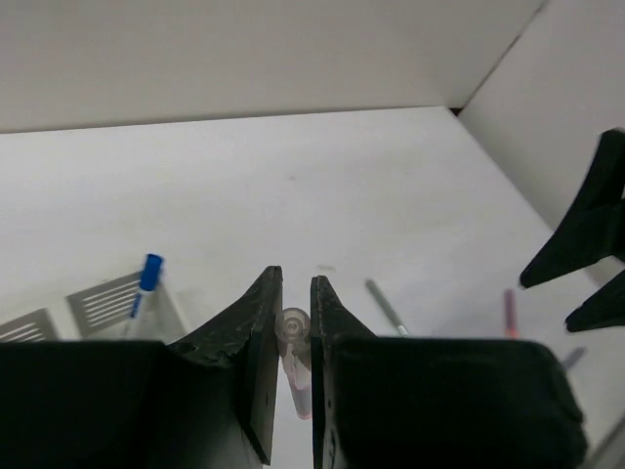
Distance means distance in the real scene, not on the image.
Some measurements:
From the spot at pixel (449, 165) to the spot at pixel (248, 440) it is 0.820 meters.
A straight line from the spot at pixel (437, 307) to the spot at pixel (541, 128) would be 0.528 meters long.
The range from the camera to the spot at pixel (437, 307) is 0.584 meters.
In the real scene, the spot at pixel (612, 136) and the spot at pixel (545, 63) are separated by 0.683 meters, point to point.
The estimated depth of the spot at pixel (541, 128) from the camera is 0.834 meters.
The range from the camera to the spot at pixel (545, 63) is 0.797 meters.
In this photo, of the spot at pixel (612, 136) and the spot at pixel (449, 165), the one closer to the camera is the spot at pixel (612, 136).
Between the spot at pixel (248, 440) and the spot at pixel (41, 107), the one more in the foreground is the spot at pixel (248, 440).
